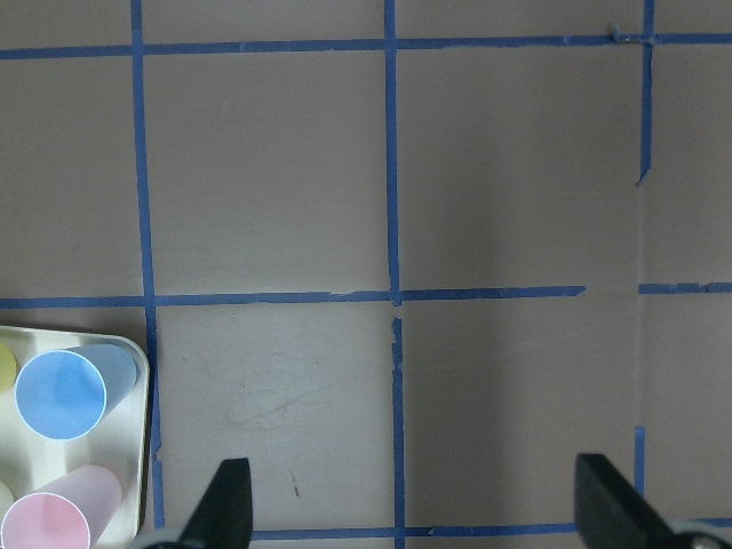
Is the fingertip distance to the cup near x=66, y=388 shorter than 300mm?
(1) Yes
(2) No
(2) No

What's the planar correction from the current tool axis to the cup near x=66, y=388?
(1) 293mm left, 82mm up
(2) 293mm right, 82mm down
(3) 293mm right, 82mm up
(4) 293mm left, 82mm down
(4) 293mm left, 82mm down

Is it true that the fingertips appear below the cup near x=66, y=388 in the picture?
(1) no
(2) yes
(2) yes

